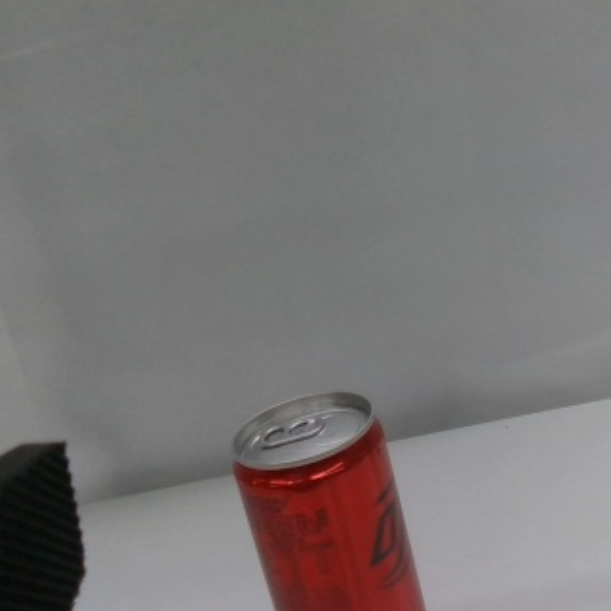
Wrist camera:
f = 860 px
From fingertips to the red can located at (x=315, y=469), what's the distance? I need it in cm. 18.1 cm.
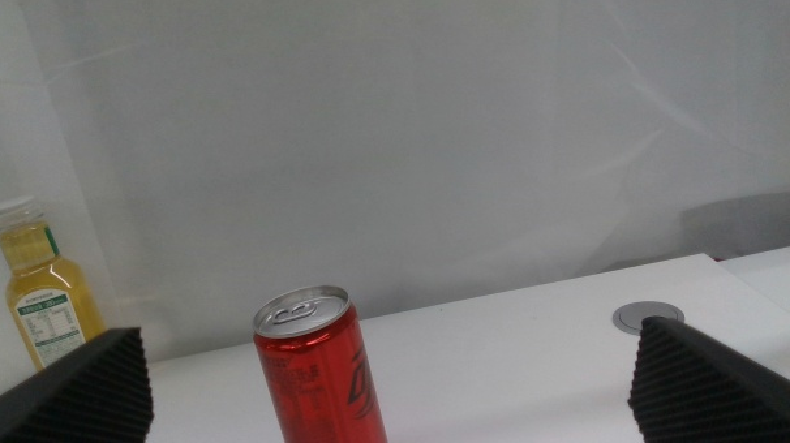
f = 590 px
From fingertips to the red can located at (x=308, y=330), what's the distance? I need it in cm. 18.2 cm.
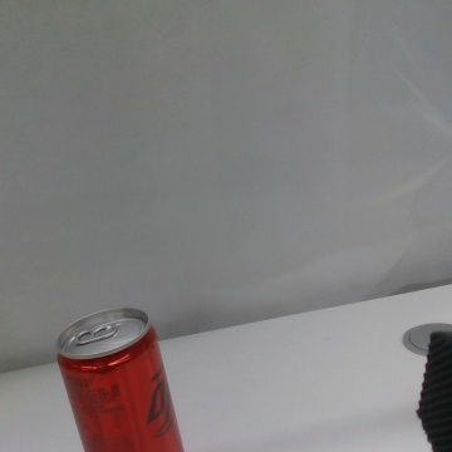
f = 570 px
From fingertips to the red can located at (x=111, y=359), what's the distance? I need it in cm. 18.1 cm.
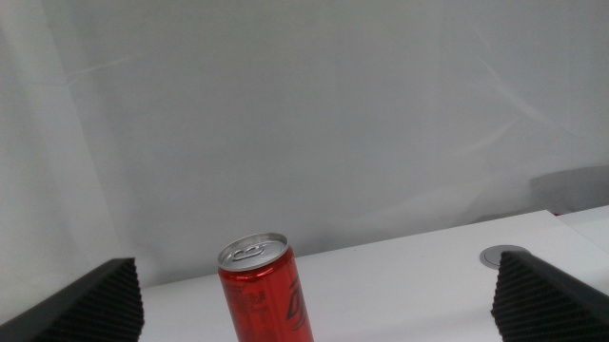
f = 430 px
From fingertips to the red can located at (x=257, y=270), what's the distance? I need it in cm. 18.1 cm.
